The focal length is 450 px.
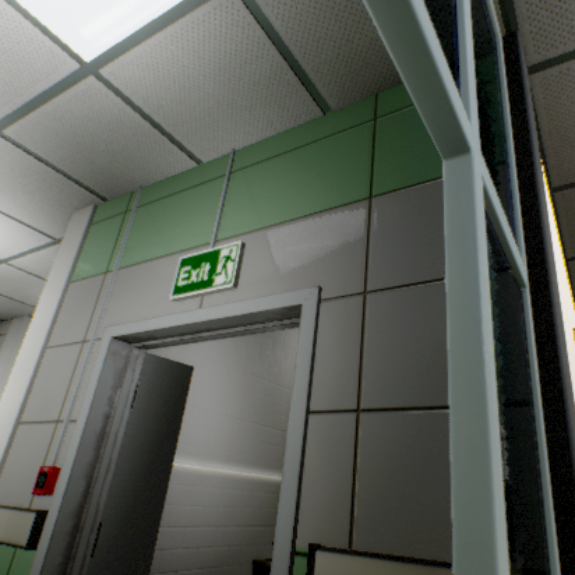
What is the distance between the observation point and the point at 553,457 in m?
1.19

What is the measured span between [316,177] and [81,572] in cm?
241

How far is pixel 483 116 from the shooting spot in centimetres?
132

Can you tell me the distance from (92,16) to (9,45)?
55 cm

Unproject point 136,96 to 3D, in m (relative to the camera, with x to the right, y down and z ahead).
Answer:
(-0.83, -1.07, 2.70)

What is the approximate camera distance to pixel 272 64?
7.70 feet

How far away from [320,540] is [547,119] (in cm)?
238

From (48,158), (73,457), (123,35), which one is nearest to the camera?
(123,35)

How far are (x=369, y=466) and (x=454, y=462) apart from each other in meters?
0.93

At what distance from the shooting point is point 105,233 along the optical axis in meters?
3.51

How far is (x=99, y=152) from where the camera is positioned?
3.19 metres

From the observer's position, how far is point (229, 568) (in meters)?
4.26

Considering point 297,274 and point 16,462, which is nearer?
point 297,274

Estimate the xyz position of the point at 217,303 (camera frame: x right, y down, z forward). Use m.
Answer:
(-0.35, 0.09, 2.43)

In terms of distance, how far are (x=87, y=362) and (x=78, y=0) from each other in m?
1.90

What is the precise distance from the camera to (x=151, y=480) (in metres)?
2.83

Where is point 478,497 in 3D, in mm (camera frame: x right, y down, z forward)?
(295, 325, 645)

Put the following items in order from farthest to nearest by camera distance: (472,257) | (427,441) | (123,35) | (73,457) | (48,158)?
(48,158) → (73,457) → (123,35) → (427,441) → (472,257)

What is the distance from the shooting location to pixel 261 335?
5.22 m

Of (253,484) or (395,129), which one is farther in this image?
(253,484)

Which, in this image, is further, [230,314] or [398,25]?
[230,314]

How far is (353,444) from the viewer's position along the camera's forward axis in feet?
5.32

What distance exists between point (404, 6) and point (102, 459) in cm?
266
